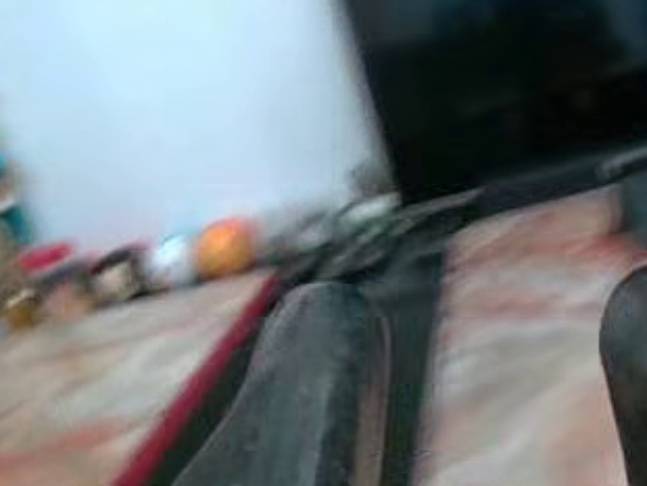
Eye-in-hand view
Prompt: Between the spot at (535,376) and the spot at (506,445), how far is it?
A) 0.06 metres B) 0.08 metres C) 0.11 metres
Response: B) 0.08 metres

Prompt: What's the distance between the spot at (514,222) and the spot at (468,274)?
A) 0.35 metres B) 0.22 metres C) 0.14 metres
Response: C) 0.14 metres

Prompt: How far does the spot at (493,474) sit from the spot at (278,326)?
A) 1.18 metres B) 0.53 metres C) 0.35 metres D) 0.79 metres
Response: C) 0.35 metres

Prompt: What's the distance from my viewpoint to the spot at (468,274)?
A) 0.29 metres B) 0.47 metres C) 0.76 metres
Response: C) 0.76 metres

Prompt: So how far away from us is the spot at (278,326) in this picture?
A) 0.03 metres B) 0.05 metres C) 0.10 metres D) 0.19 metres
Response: C) 0.10 metres

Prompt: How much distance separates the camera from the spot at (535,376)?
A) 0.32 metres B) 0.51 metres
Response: B) 0.51 metres

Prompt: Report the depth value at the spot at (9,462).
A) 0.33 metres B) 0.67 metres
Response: B) 0.67 metres

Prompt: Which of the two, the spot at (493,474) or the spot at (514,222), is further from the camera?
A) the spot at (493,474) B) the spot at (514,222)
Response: B) the spot at (514,222)

